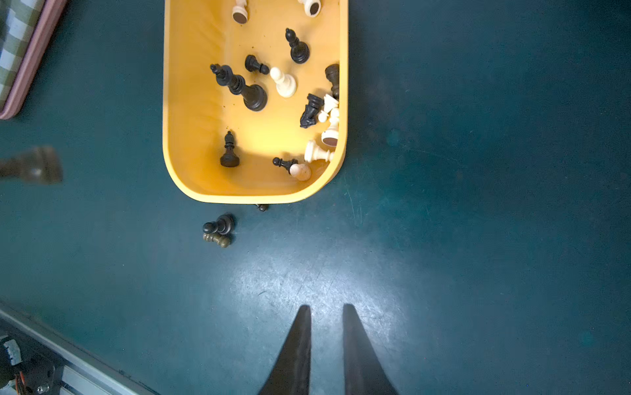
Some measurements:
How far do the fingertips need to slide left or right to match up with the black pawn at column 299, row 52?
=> 2.2 centimeters to the left
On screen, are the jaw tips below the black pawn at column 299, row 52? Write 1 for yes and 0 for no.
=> 1
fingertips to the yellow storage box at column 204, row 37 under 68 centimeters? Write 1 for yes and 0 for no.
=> 1
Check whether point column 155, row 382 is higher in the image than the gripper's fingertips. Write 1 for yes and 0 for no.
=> 0
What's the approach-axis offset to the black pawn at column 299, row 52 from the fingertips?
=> 19.9 centimeters
